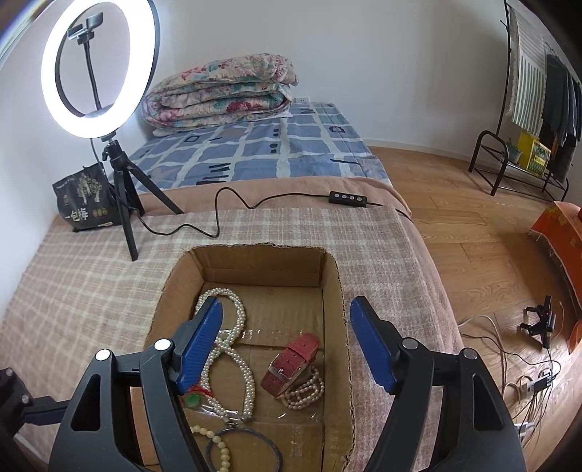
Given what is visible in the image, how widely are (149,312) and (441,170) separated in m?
1.606

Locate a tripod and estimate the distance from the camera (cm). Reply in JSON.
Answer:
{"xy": [119, 162], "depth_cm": 26.5}

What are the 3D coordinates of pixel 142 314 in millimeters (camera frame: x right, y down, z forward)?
(-191, 97, 241)

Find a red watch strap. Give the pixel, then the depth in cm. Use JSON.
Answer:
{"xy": [293, 363], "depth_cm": 14.6}

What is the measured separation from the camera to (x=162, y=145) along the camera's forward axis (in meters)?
0.783

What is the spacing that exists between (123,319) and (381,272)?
0.354m

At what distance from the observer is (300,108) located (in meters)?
1.045

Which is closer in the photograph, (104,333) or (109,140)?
(104,333)

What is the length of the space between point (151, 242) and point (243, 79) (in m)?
0.768

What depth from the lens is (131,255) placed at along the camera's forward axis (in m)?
0.314

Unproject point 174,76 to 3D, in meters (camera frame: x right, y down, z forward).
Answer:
(-0.497, -0.733, 0.702)

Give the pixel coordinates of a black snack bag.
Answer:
[86,198]

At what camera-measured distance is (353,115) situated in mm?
1250

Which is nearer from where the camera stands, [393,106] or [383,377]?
[383,377]

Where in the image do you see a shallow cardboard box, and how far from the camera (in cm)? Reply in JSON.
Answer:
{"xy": [333, 287], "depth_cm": 20.8}

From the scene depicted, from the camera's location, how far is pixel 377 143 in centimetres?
137.1

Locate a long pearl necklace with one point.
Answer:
(227,349)

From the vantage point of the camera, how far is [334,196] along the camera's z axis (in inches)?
15.09

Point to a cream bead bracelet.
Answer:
[218, 443]

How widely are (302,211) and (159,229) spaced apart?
0.845ft

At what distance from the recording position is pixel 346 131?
74.3cm

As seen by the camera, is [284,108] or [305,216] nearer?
[305,216]

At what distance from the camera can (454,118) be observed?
1104 millimetres
